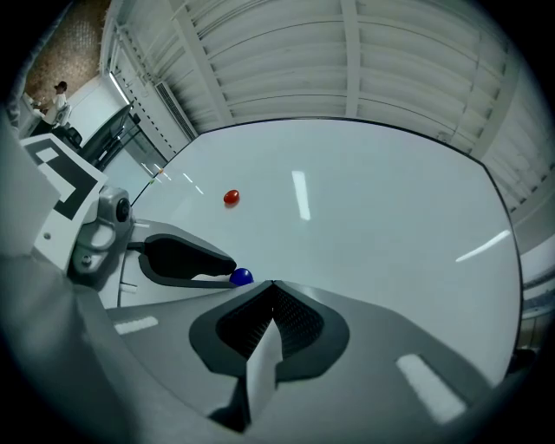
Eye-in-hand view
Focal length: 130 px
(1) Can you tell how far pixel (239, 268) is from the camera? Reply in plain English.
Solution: Pixel (239, 268) sits 5.8 inches from the camera.
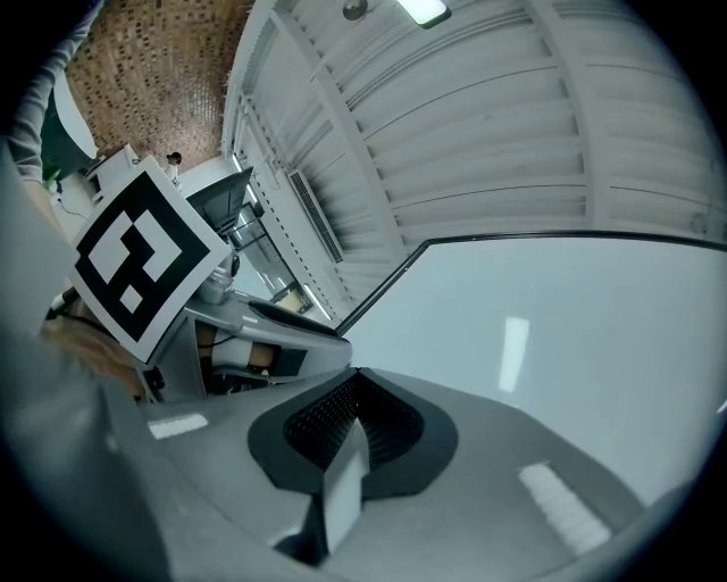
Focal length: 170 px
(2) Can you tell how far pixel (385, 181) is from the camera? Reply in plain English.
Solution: Pixel (385, 181) sits 59.2 inches from the camera.
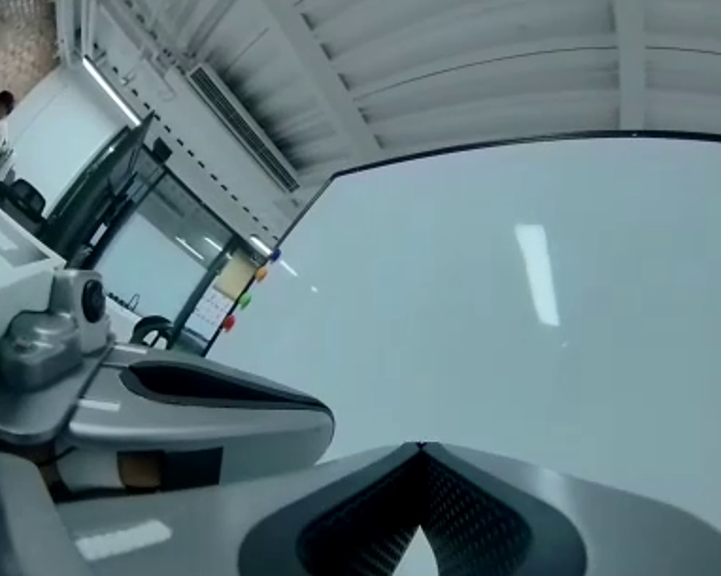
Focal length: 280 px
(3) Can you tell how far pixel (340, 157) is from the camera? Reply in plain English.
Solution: Pixel (340, 157) sits 96.0 inches from the camera.
